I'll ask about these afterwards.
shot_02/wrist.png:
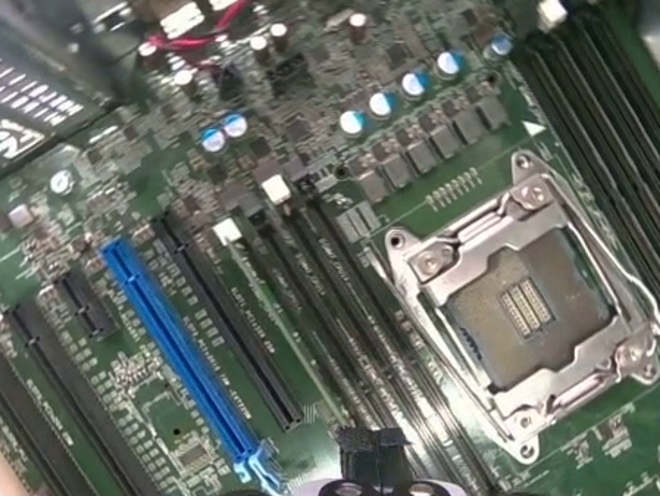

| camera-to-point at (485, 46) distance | 215 mm. |
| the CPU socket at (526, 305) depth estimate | 214 mm. |
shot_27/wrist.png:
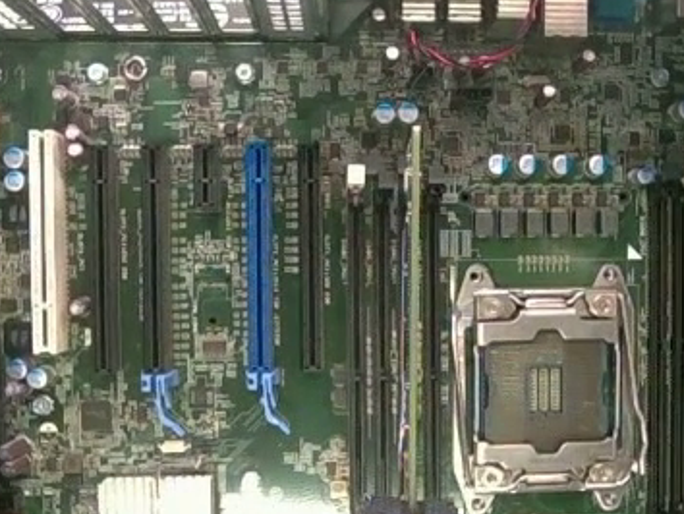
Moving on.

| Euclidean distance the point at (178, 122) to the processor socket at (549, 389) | 186 mm. |
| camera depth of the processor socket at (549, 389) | 308 mm. |
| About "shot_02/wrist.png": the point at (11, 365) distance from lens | 212 mm. |
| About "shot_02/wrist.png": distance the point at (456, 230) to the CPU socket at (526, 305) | 39 mm. |
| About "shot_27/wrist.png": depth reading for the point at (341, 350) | 309 mm. |
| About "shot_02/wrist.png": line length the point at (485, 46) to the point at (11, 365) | 211 mm. |
